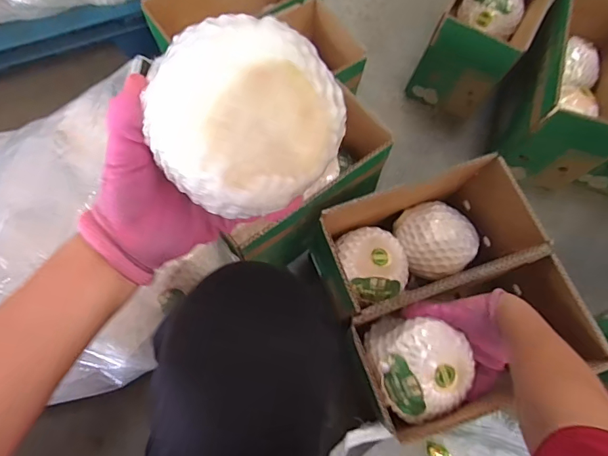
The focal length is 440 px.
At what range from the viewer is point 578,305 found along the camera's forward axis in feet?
1.79

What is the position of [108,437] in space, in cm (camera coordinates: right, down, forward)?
(-31.3, 33.3, 69.6)

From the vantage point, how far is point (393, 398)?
53.3cm

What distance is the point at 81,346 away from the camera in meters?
0.30

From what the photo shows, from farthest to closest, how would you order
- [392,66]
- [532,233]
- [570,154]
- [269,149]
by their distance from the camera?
[392,66] → [570,154] → [532,233] → [269,149]

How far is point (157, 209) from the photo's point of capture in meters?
0.31

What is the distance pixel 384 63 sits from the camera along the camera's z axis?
92.7 centimetres

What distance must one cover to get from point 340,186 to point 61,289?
0.40m

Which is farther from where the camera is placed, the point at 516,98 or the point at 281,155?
the point at 516,98

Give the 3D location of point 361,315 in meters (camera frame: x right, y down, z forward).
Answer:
(0.070, 0.108, 0.550)

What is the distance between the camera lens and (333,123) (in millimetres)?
258

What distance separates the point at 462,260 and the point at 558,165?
0.833 ft

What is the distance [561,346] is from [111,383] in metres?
0.56

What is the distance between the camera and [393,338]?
1.802 ft

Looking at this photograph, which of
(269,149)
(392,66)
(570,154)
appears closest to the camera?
(269,149)

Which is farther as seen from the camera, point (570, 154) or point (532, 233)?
point (570, 154)

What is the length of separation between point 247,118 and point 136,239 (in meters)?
0.14

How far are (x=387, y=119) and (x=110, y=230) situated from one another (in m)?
0.71

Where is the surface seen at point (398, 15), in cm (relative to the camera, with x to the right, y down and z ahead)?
(20.7, -47.4, 96.9)

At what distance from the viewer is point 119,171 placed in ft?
0.95

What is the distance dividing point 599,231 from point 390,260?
46.3 cm

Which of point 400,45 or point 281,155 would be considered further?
point 400,45

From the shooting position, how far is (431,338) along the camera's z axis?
54.4 cm
